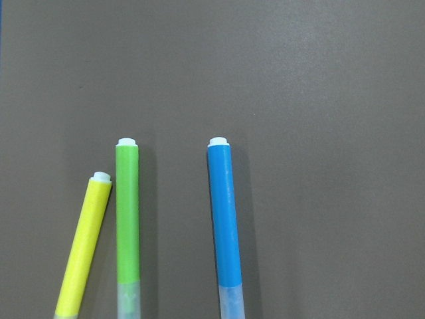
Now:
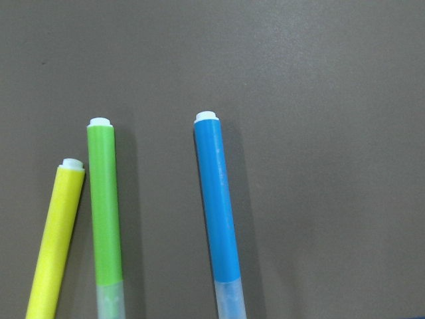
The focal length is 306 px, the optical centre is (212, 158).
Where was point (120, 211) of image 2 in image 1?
[140, 220]
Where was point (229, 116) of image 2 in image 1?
[238, 141]
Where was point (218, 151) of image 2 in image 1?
[227, 172]
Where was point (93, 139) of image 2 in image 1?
[121, 157]
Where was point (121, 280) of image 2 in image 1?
[138, 280]
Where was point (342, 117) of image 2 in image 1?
[338, 148]
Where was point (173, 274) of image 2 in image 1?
[183, 277]
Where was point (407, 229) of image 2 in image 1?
[392, 250]
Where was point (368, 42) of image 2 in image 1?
[365, 82]
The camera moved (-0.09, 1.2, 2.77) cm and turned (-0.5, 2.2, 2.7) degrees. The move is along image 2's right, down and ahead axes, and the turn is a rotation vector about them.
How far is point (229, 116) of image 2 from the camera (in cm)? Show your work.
Same point in image 1: (238, 141)
Lens distortion: small
Without the rotation = (238, 141) rotated by (0.5, -2.2, -2.7) degrees = (225, 137)
Parallax in y = 137 - 116 = 21 px
Pixels from centre = 137 - 158 = -21 px
Depth = (focal length * move down - pixels from centre * move ahead) / parallax = (306 * 1.2 - (-21) * 2.77) / 21 = (367.2 - (-58.17)) / 21 = 425.37 / 21 = 20.3 cm
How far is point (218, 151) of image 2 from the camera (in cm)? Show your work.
Same point in image 1: (227, 172)
Lens distortion: small
Without the rotation = (227, 172) rotated by (0.5, -2.2, -2.7) degrees = (216, 169)
Parallax in y = 169 - 151 = 18 px
Pixels from centre = 169 - 158 = 11 px
Depth = (focal length * move down - pixels from centre * move ahead) / parallax = (306 * 1.2 - 11 * 2.77) / 18 = (367.2 - 30.47) / 18 = 336.73 / 18 = 18.7 cm
